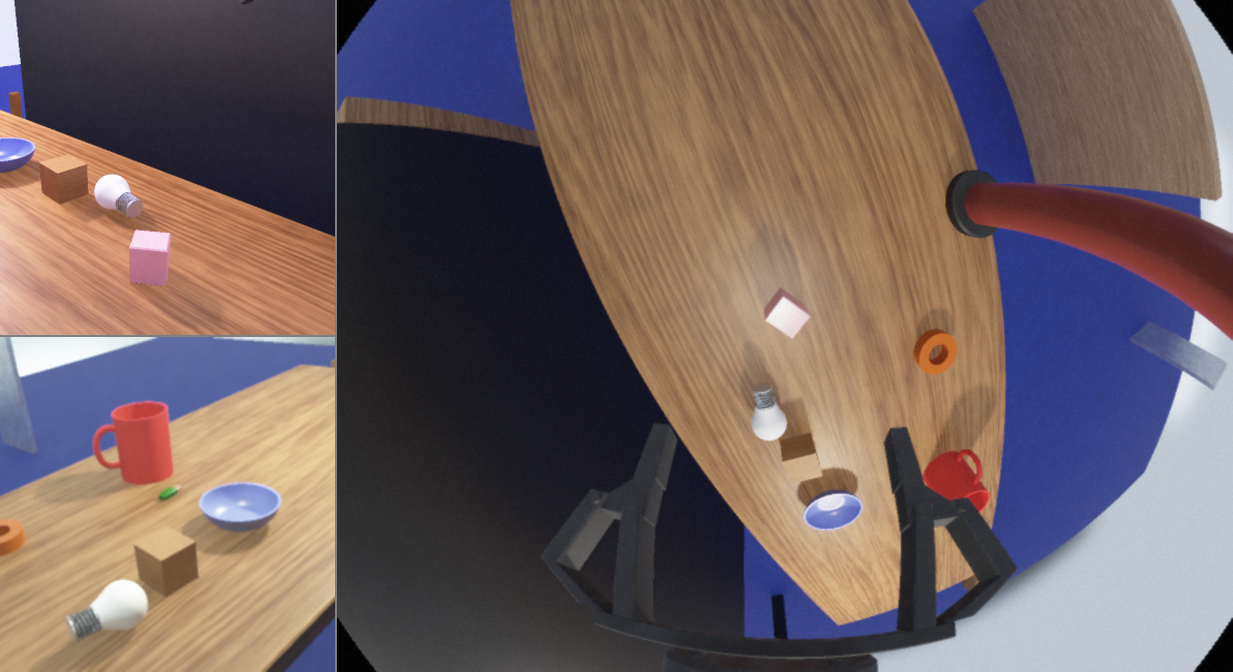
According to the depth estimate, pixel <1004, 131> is 1.022 meters from the camera.
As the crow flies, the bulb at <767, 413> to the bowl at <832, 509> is 0.273 meters.
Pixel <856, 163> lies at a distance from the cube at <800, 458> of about 0.379 meters.
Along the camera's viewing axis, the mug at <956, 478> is 0.452 meters out.
